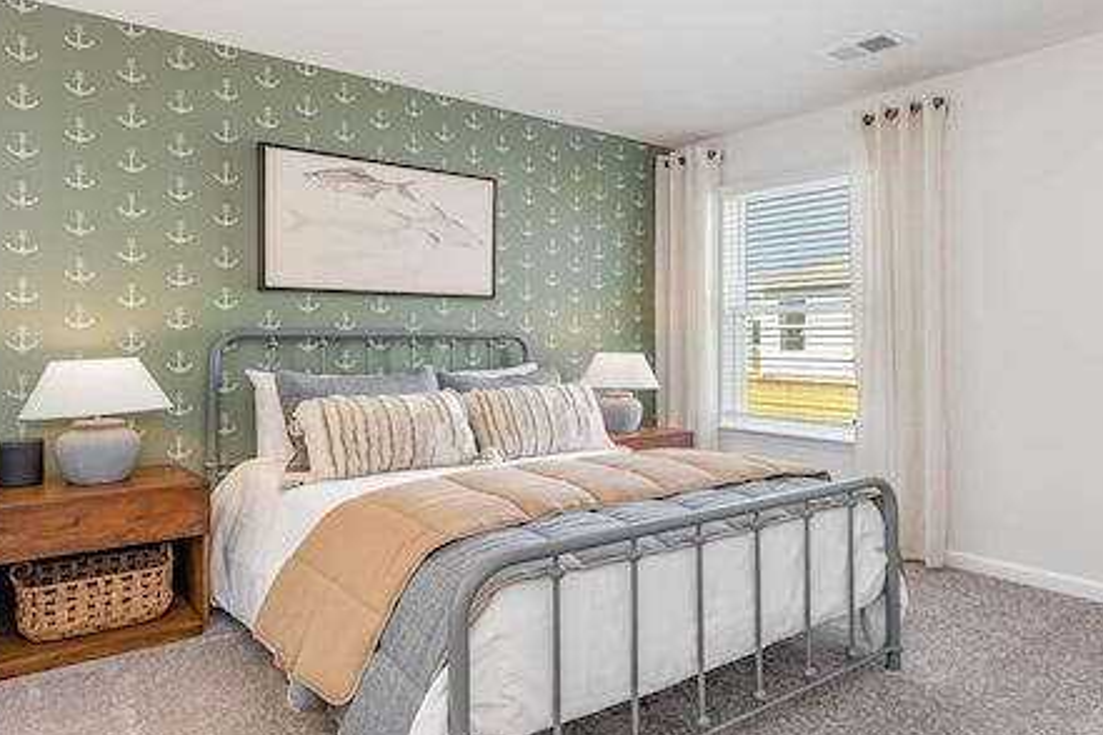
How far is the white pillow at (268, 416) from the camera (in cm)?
328.5
